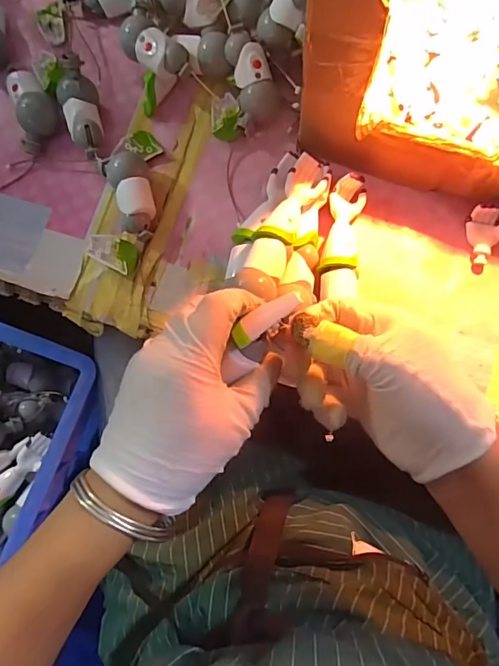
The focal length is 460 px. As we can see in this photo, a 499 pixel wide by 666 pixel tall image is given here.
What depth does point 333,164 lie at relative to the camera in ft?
1.355

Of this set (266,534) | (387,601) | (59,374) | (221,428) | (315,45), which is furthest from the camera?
(59,374)

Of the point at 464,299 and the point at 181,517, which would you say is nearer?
the point at 464,299

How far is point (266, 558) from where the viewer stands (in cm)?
39.4

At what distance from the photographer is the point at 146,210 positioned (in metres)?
0.408

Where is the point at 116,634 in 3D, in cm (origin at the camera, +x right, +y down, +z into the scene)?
(-12.2, 27.6, 42.5)

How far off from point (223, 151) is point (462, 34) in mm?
231

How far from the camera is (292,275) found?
1.216 ft

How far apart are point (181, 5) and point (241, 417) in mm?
391

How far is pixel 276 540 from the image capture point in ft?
1.341

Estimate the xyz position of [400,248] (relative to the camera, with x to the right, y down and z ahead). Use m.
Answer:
(0.132, -0.073, 0.404)

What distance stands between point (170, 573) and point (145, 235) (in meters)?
0.299

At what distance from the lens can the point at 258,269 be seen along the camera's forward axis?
34.9 cm

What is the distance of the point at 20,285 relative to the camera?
423mm

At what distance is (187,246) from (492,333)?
0.886 ft

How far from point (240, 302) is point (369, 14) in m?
0.184

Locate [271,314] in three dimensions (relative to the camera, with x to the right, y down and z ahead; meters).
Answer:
(0.013, -0.011, 0.266)

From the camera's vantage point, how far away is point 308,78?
33.8 cm

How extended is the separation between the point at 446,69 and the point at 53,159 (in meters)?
0.368

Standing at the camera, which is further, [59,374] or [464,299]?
[59,374]

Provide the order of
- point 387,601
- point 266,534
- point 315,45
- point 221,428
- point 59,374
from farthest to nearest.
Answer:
point 59,374 → point 266,534 → point 387,601 → point 315,45 → point 221,428

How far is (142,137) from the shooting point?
0.427 meters

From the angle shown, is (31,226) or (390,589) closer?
(390,589)
